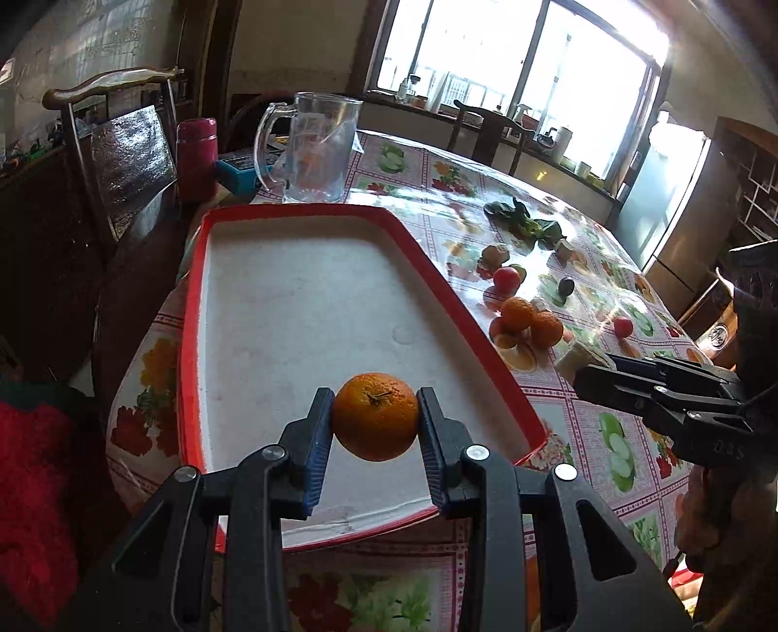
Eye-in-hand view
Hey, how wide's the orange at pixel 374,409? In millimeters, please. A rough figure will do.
~31 millimetres
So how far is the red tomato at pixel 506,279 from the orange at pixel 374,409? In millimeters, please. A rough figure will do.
~264 millimetres
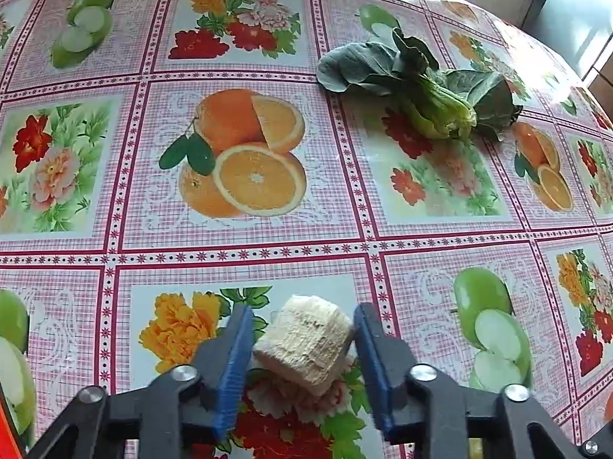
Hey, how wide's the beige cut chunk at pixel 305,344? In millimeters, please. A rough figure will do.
~28 millimetres
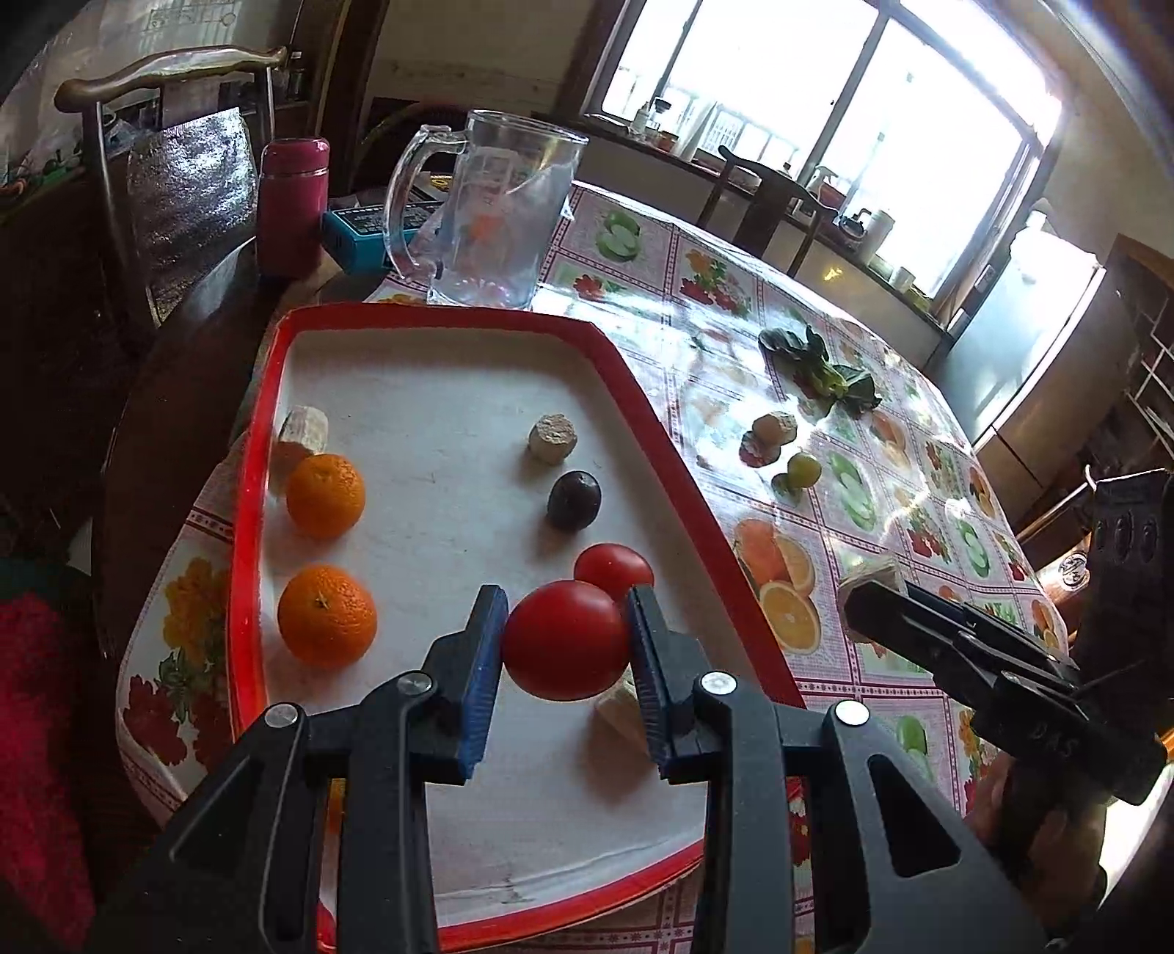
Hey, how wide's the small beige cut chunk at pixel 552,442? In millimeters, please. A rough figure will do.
~23 millimetres
